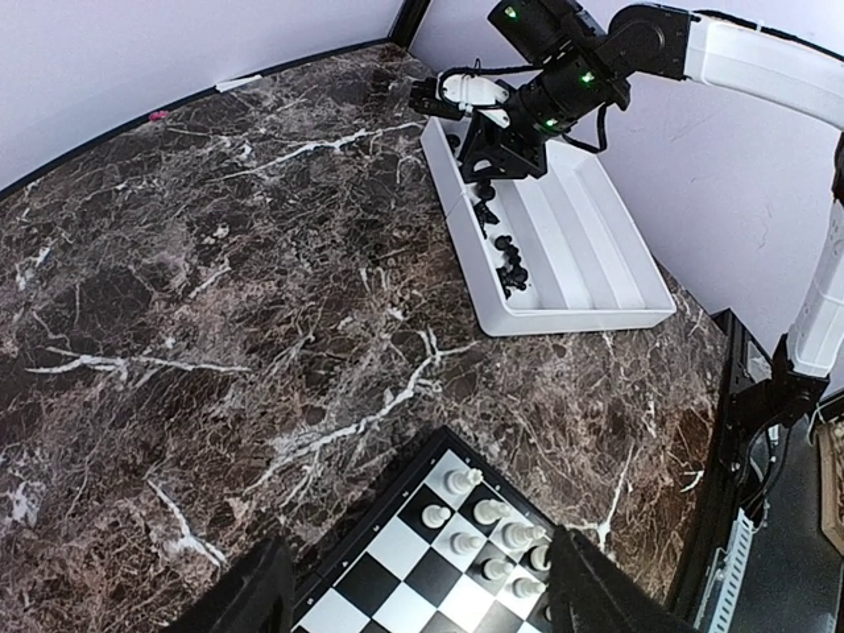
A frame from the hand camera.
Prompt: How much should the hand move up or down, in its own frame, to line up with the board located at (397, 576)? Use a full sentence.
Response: The gripper's vertical error to the board located at (397, 576), expressed in its own frame, is 169 mm down.

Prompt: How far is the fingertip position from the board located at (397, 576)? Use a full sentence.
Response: The distance from the fingertips to the board located at (397, 576) is 200 mm.

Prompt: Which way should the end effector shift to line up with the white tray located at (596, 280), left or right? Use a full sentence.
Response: The white tray located at (596, 280) lies to the gripper's right.

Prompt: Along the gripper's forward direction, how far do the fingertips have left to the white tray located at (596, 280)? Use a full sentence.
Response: Moving straight along its axis, the tool tip reaches the level of the white tray located at (596, 280) after 393 mm.

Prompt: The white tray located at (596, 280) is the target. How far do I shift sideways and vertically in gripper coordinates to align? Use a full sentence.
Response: To line the gripper up with the white tray located at (596, 280) in its own frame, it should move 203 mm right and 68 mm down.

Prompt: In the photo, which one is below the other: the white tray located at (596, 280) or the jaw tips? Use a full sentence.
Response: The jaw tips appear below the white tray located at (596, 280) in the photo.

